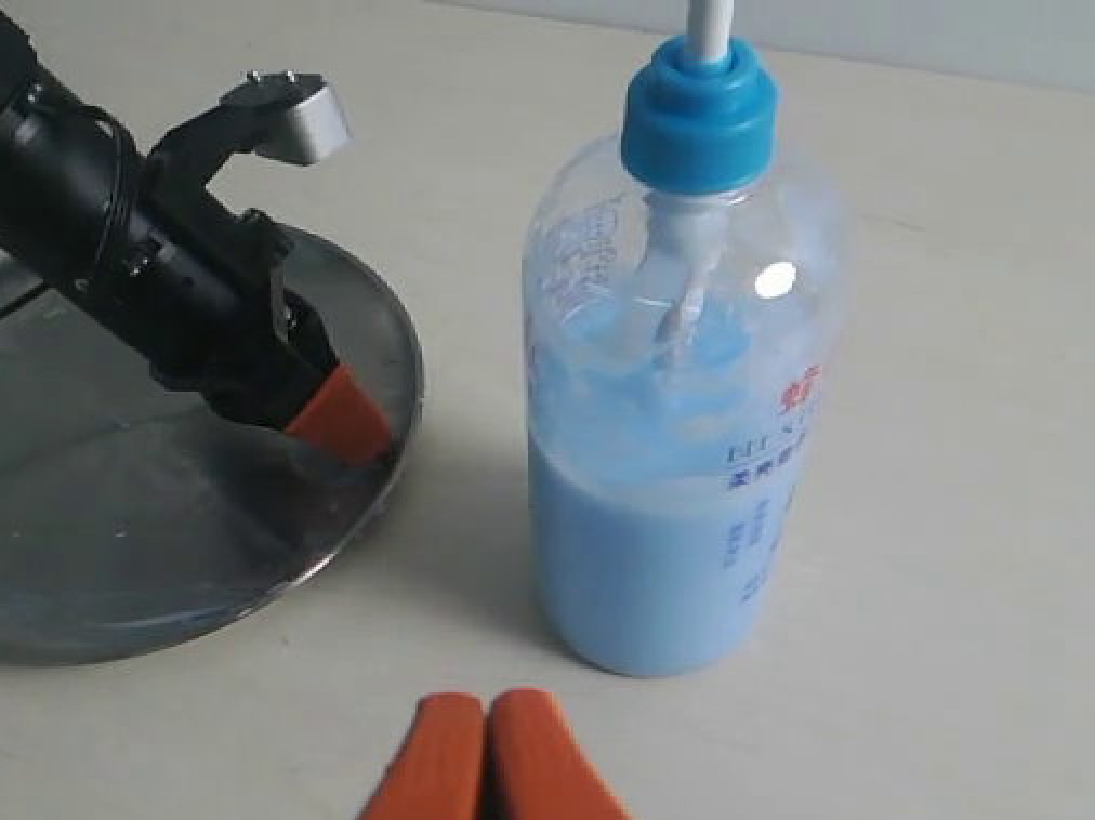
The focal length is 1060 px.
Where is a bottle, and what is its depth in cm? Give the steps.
Pixel: (684, 271)
Edge pixels: (526, 339), (834, 339)
Size in the image = 834 − 526 = 308 px
Physical size ≈ 8.1 cm
Distance from the camera = focal length × physical size / size in the image = 1060 × 8.1 / 308 = 27.9 cm
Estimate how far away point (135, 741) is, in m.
0.39
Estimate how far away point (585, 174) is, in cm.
28.0
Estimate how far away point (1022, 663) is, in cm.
38.6
